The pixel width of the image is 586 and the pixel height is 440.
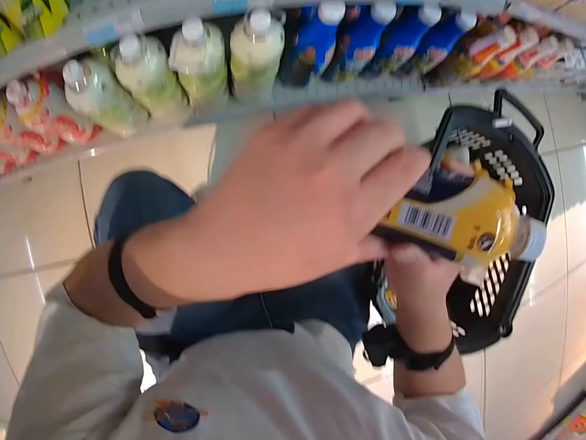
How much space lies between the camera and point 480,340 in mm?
594

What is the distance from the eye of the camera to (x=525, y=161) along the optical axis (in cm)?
59.1

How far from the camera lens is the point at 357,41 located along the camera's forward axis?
507mm

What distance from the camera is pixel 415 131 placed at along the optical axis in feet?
3.18

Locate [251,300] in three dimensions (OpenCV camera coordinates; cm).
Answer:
(-7.0, 13.1, 51.3)

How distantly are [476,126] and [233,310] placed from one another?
1.906 ft

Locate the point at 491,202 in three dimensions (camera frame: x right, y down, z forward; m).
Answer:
(0.122, -0.009, 0.172)

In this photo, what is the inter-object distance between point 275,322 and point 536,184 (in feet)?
2.11

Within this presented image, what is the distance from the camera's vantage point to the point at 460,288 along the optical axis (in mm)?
714

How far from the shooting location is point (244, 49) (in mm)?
428

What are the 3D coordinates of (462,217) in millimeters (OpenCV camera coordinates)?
(100, 0, 173)

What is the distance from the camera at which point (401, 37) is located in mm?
515

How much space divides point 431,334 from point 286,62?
1.757 feet

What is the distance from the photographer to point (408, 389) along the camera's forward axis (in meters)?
0.35

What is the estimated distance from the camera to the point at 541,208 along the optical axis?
590 millimetres

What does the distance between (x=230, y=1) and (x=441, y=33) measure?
1.373 ft
